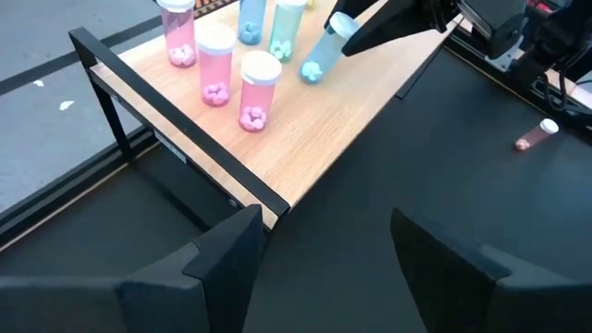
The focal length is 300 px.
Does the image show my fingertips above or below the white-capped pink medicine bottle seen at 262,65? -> The fingertips appear below the white-capped pink medicine bottle seen at 262,65 in the image.
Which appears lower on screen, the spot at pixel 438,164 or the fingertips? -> In the image, the fingertips appear lower than the spot at pixel 438,164.
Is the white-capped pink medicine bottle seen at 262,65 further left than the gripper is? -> yep
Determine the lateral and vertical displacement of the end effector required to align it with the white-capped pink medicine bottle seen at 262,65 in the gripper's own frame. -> Move the gripper 0.034 m left and 0.053 m up.
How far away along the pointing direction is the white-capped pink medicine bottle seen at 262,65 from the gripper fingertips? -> 0.109 m in the pointing direction.
